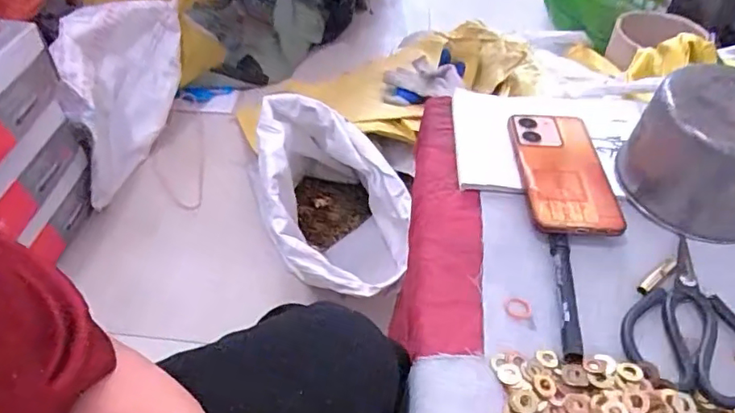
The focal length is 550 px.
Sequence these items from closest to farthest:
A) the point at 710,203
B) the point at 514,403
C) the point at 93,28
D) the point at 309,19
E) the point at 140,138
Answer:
1. the point at 514,403
2. the point at 710,203
3. the point at 93,28
4. the point at 140,138
5. the point at 309,19

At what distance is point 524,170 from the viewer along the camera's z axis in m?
0.51

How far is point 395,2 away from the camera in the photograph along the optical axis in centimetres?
145.6

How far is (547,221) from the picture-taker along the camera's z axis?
0.47 metres

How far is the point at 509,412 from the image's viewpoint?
37.4 centimetres

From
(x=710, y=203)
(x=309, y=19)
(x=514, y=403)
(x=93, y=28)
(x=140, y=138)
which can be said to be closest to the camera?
(x=514, y=403)

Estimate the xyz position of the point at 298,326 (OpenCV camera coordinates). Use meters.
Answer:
(-0.047, 0.083, 0.375)

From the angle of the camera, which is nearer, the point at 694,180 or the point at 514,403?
the point at 514,403

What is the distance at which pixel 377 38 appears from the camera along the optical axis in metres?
1.41

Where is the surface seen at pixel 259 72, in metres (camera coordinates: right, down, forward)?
(-0.241, -0.298, 1.213)

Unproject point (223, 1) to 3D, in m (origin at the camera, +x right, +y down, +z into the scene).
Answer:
(-0.343, -0.488, 1.302)

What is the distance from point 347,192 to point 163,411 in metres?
0.75

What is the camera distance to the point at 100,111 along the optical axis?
0.99 metres

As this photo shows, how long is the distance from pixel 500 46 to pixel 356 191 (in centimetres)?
42.1

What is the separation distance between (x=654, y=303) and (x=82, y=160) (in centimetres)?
88.5

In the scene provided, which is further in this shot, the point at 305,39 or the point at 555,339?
the point at 305,39

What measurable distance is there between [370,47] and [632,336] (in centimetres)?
111.9

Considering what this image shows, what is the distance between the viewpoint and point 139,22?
96.7 cm

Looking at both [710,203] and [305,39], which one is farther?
[305,39]

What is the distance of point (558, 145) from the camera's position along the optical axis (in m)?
0.53

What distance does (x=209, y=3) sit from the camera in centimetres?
133.1

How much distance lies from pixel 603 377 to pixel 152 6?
923 millimetres

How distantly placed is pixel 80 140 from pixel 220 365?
70.0cm
